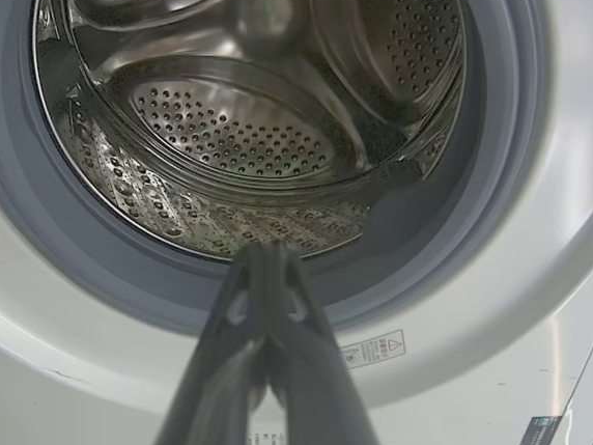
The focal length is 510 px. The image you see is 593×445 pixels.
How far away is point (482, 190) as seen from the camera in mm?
320

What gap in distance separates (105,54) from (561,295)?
57.8 centimetres

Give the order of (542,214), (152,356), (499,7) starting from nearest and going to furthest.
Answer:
(499,7) < (542,214) < (152,356)

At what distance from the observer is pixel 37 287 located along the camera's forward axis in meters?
0.371

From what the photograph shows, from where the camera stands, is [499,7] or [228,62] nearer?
[499,7]

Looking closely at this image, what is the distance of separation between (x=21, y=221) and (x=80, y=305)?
3.12 inches

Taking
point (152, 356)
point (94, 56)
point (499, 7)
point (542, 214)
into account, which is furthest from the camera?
point (94, 56)

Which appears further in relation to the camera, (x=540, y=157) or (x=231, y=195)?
(x=231, y=195)

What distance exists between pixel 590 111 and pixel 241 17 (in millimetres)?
448

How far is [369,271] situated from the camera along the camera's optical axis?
0.381 meters

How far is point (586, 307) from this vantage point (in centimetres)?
35.1

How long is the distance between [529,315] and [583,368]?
2.79 inches

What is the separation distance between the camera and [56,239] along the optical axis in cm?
34.5

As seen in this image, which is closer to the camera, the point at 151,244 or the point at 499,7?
the point at 499,7

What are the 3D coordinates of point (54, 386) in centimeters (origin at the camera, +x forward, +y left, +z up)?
(39.5, 19.2, -13.0)

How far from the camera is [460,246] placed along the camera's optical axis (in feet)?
1.128

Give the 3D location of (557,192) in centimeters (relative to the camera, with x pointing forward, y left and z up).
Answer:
(32.1, -16.1, 1.8)

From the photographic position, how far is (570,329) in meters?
0.361

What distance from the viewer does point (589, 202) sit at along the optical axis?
0.321 meters

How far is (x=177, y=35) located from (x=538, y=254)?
0.494 m

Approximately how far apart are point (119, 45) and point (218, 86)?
133 mm

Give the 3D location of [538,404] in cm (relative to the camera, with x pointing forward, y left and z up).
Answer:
(40.1, -18.8, -14.2)

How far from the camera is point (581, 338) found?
0.366 m
